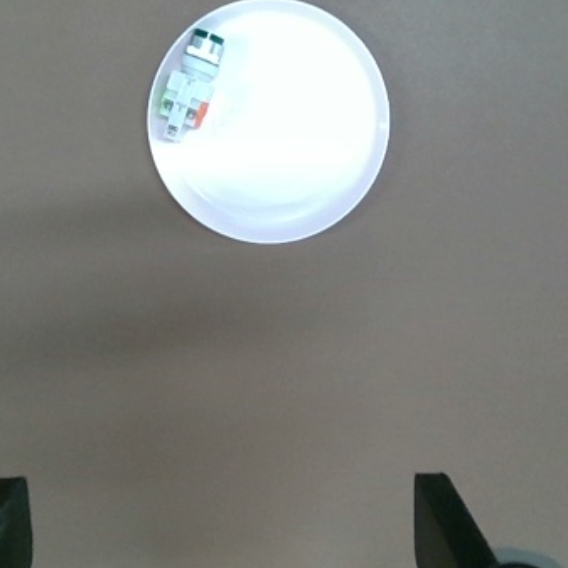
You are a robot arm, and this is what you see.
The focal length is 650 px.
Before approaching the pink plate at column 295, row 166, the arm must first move 4 cm right and 8 cm up.
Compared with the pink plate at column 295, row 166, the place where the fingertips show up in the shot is lower.
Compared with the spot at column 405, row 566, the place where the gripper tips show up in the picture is higher.
